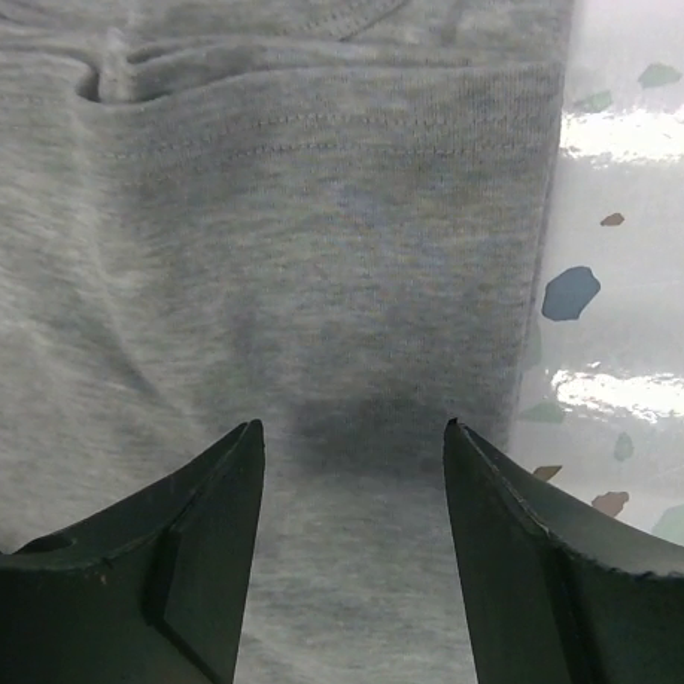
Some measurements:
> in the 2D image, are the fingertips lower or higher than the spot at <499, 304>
The fingertips are lower in the 2D image.
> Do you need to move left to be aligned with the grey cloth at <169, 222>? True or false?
True
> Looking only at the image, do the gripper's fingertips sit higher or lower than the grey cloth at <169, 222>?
The gripper's fingertips are lower in the image.
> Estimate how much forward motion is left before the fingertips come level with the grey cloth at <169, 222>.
It's 1.9 in.
